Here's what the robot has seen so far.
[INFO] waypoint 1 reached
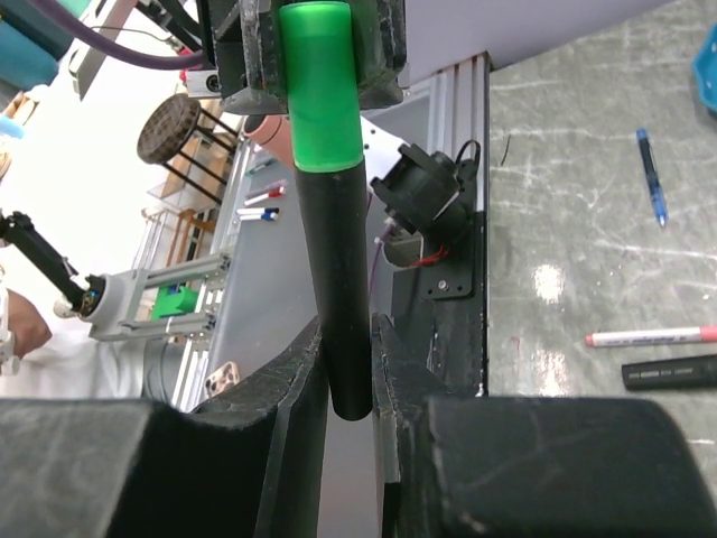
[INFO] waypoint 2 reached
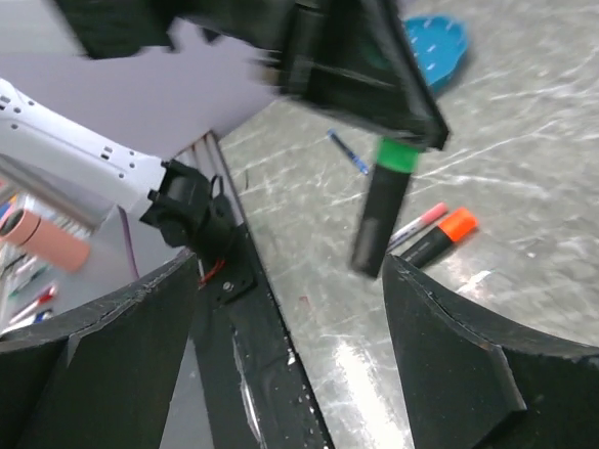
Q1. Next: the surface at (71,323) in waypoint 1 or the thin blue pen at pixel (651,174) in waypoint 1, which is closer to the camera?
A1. The thin blue pen at pixel (651,174) in waypoint 1.

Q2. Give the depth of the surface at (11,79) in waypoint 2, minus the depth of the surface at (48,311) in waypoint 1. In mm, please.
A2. -382 millimeters.

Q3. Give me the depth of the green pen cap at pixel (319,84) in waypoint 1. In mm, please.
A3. 81 millimeters.

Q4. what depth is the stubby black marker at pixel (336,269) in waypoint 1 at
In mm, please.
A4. 100 millimeters.

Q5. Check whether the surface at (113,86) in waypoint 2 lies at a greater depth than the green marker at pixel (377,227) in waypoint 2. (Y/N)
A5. Y.

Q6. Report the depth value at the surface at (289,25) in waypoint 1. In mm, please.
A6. 79 millimeters.

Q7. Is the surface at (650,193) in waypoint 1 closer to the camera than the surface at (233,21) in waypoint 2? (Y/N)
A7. N.

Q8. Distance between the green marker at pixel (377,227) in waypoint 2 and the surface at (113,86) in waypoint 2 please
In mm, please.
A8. 618 millimeters.

